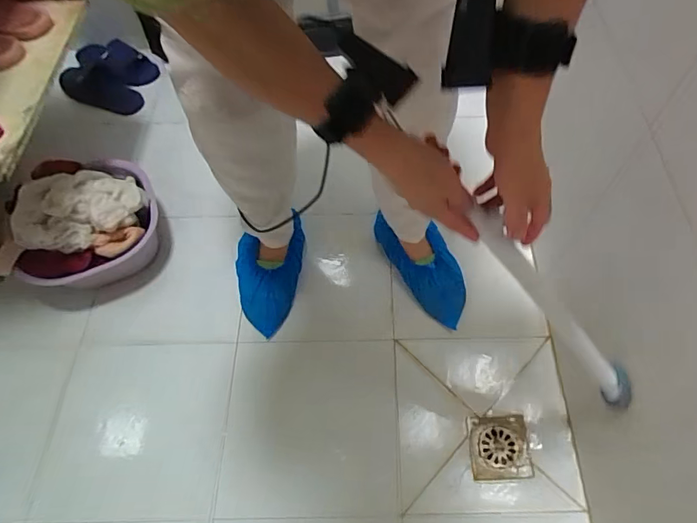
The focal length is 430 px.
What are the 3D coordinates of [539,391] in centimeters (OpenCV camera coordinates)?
(34.0, 23.2, 72.2)

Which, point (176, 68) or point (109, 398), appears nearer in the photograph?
point (176, 68)

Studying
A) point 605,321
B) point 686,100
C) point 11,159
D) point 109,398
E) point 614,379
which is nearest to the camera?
point 686,100

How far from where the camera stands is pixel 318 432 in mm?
737

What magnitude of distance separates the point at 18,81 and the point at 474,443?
3.036ft

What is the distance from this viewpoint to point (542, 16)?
0.324 m

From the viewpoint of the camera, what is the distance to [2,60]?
72.4 centimetres

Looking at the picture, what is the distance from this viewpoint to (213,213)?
1110 mm

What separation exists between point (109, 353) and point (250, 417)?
295 millimetres

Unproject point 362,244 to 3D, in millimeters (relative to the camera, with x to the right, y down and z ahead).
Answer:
(32, -32, 885)

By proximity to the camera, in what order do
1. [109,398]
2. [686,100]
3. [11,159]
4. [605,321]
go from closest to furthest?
[686,100], [605,321], [11,159], [109,398]

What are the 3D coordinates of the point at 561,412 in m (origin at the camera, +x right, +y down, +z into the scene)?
(0.369, 0.261, 0.693)

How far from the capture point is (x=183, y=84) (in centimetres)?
49.9

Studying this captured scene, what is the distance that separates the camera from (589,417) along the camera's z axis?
62.0 cm

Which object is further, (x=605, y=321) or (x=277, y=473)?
(x=277, y=473)

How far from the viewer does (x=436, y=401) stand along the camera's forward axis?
2.412ft

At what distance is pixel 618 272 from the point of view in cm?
56.4

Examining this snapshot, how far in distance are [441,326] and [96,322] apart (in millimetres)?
645

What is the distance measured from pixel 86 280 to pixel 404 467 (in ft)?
2.409

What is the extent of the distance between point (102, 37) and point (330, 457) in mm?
1203

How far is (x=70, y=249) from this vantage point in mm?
801

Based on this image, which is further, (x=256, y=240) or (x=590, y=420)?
(x=256, y=240)

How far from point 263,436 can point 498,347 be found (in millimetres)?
456
